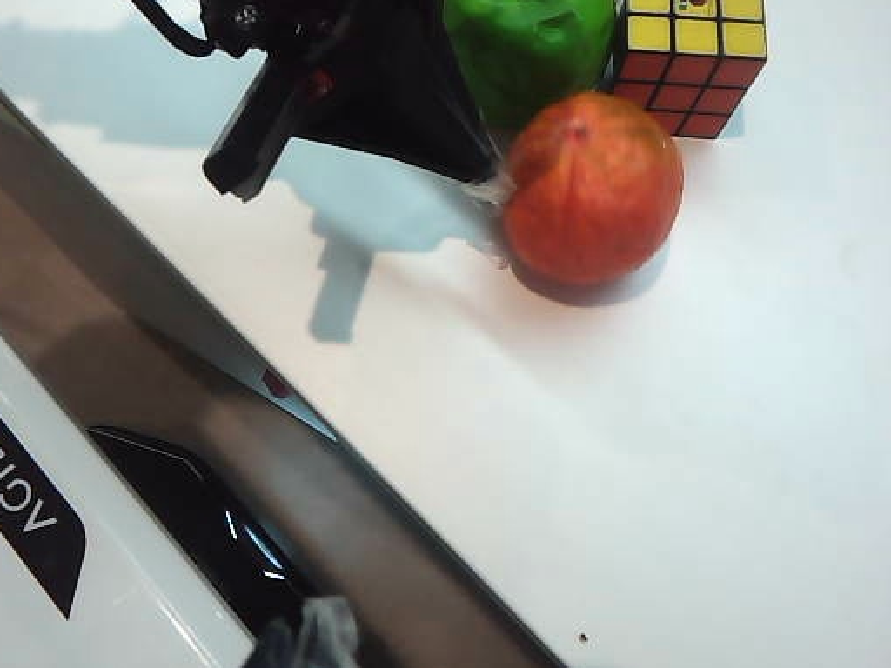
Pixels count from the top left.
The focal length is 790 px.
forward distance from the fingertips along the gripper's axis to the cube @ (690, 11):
28.9 centimetres
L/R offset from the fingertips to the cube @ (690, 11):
13.4 centimetres to the right
